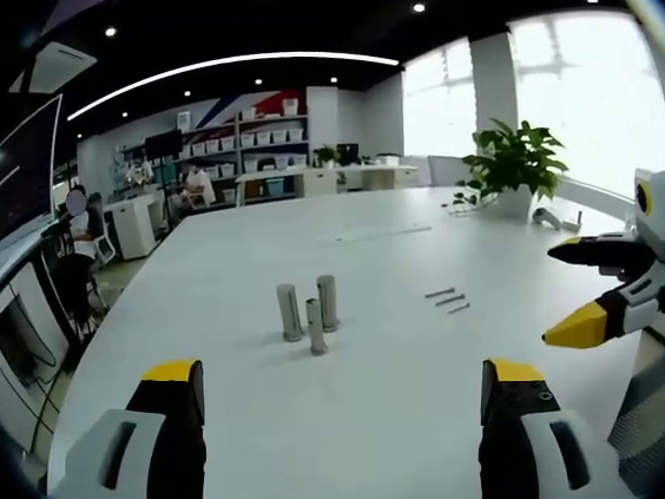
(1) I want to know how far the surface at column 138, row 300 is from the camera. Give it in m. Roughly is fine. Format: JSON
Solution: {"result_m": 0.3}
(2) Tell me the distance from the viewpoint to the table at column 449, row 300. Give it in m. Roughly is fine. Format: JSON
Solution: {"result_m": 0.3}
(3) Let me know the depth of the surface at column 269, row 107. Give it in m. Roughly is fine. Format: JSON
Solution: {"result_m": 4.7}
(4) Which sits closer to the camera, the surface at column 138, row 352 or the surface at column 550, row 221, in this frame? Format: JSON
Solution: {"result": "surface at column 138, row 352"}
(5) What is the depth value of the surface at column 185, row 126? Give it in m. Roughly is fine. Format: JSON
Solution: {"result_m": 4.1}
